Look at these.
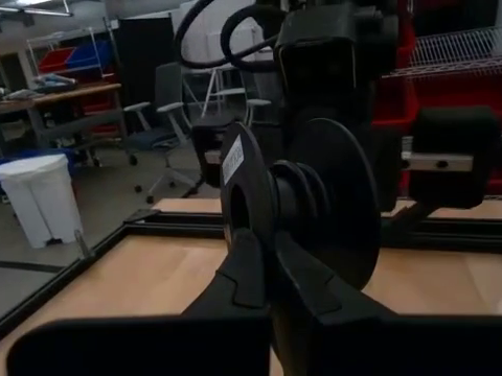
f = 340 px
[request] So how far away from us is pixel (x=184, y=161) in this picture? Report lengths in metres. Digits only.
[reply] 3.73
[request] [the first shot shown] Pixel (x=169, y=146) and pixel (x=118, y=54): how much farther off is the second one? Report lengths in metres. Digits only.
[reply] 1.09
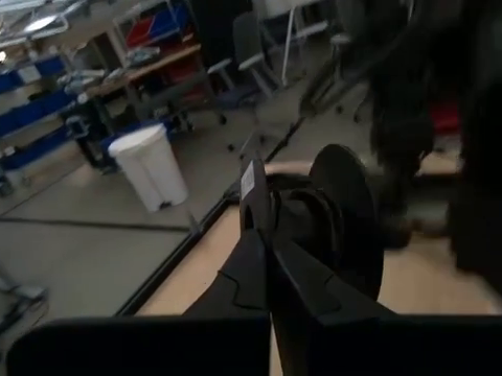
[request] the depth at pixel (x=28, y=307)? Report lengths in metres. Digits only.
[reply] 2.12
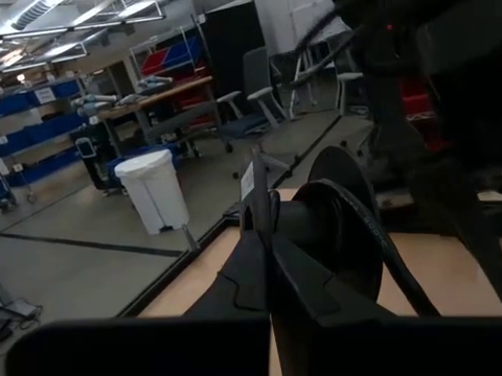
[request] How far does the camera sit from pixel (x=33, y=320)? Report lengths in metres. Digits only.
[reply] 2.09
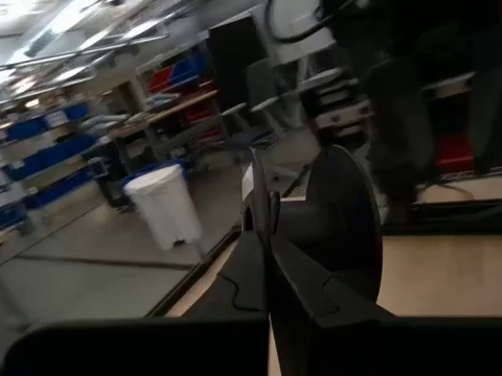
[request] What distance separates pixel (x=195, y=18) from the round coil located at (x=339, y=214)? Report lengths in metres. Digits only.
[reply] 5.96
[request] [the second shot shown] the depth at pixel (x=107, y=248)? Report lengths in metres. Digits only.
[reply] 2.47
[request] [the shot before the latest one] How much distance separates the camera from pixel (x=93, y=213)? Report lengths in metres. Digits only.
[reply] 3.71
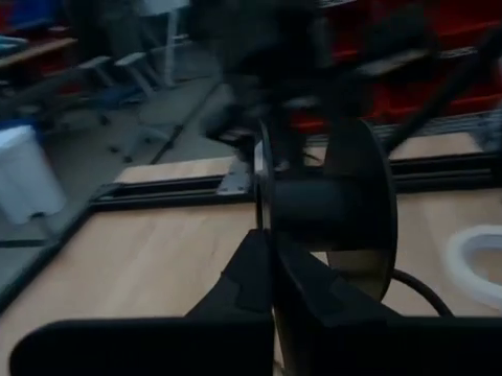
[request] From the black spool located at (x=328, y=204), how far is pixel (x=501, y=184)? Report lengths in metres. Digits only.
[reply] 0.49
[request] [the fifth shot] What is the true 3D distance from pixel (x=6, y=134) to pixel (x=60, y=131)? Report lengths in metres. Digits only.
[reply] 2.12
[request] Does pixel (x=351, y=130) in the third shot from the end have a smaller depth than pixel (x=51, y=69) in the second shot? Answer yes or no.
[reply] Yes
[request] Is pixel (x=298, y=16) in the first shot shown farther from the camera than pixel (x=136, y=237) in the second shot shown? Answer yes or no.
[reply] No
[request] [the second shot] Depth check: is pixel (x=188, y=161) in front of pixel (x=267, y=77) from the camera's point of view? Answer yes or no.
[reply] No
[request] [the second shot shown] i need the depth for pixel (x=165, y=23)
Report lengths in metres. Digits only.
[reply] 4.61
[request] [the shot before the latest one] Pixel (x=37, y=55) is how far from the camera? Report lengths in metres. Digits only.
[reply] 5.20
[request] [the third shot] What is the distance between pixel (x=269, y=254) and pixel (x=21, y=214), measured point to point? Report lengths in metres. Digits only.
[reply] 5.30
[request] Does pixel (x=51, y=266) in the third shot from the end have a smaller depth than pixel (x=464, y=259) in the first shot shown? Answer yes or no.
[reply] No
